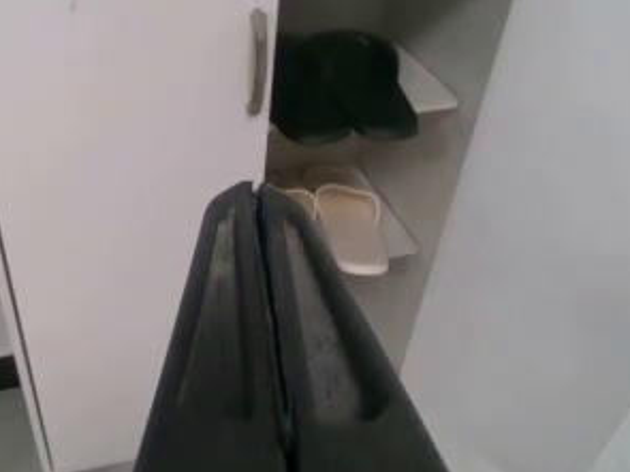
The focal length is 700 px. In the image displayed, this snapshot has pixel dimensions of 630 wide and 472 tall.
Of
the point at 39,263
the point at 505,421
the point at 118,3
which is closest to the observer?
the point at 118,3

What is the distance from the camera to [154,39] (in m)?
0.519

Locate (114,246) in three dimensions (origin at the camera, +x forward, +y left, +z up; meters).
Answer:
(0.627, 0.184, -0.010)

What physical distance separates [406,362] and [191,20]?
0.558 meters

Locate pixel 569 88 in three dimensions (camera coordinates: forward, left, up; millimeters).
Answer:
(628, -204, 122)

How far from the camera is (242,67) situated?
56.2 cm

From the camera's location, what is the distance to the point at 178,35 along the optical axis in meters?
0.524

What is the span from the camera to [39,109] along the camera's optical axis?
1.699 ft

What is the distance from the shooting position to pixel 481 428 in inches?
34.03

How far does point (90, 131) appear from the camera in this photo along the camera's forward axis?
545 mm

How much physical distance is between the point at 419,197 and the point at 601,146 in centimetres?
25.6

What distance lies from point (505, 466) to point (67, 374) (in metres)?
0.504

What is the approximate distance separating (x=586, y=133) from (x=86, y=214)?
42.5cm

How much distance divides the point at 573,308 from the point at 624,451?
1.820ft

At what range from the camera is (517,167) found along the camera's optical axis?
696mm

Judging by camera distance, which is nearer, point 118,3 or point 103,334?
point 118,3

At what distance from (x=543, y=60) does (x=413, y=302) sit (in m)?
0.353

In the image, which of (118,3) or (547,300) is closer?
(118,3)

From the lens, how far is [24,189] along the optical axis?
55.5 centimetres

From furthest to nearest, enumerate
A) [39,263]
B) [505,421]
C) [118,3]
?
1. [505,421]
2. [39,263]
3. [118,3]

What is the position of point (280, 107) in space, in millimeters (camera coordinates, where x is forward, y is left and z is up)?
(683, 36, 123)

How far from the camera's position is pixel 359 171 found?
97.5 cm

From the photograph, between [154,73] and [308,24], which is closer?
[154,73]
